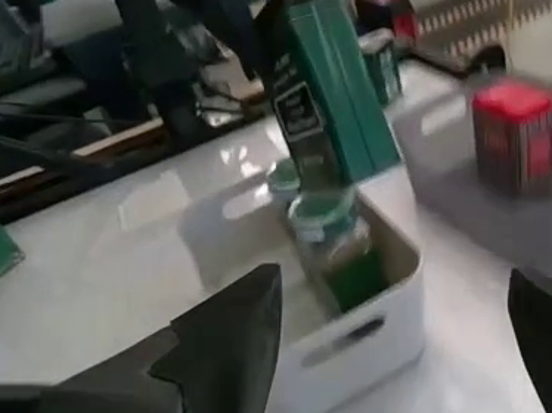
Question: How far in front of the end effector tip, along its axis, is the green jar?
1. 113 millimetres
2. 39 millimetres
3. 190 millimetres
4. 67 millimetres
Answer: 3

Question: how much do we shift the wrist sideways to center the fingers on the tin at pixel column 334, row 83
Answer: 17 millimetres to the left

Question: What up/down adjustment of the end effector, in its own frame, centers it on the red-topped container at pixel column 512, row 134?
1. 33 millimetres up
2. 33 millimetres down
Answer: 2

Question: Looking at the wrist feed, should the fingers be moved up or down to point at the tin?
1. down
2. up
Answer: 2

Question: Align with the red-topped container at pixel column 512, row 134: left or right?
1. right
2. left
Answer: 1

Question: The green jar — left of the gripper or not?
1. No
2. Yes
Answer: 2

